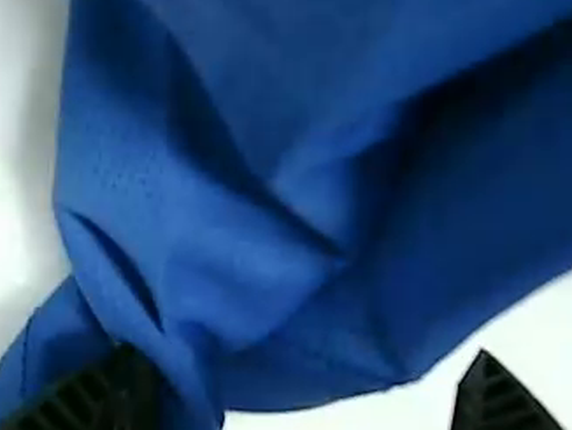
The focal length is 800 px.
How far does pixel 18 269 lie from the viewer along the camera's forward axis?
0.12 meters

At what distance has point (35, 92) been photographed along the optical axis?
0.361ft

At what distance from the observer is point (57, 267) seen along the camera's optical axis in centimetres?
12.3

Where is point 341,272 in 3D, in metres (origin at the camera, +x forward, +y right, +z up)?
(0.119, 0.008, -0.009)

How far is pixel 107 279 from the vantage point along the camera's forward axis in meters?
0.11

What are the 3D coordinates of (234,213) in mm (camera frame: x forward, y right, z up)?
(113, -7, 0)

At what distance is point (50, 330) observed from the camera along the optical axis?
121 mm

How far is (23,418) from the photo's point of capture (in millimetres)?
102

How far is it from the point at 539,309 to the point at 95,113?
3.23 inches

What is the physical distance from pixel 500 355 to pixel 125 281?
69 mm

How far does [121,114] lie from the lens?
105mm

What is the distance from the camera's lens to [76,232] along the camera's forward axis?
10.9 centimetres

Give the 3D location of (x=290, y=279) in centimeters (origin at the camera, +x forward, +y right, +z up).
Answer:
(11.8, 0.1, -1.0)

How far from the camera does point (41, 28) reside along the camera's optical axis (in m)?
0.11
